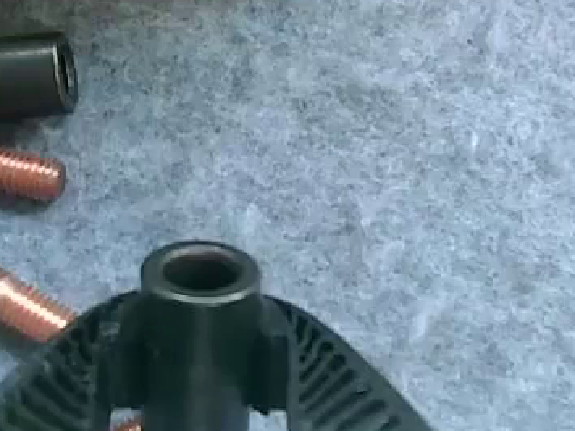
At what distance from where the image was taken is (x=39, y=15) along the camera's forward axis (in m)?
0.173

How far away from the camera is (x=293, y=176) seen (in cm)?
16.0

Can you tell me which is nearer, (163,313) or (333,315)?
(163,313)

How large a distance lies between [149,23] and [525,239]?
0.325 feet

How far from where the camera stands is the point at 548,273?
0.154 metres

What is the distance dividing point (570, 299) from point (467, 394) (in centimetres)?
3.0

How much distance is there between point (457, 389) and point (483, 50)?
7.6 centimetres

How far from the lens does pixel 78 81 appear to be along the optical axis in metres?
0.168

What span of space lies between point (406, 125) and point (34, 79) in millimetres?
81

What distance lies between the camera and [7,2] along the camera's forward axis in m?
0.174

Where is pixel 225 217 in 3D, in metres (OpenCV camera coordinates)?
(-0.014, 0.000, 0.158)

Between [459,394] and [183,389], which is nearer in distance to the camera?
[183,389]

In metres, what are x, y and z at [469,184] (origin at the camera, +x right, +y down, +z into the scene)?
(0.040, -0.007, 0.159)

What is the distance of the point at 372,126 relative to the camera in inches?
6.42

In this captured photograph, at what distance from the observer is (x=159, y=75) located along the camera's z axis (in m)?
0.168

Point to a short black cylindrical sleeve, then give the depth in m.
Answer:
[194, 428], 0.118 m

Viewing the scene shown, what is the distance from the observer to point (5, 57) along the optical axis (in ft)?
0.507
